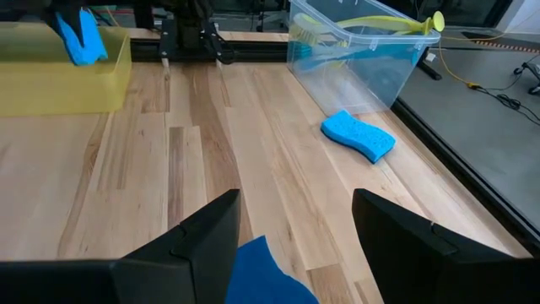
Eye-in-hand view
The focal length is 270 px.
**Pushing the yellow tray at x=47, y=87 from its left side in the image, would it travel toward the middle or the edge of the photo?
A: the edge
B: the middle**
B

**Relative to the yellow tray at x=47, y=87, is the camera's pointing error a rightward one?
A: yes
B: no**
A

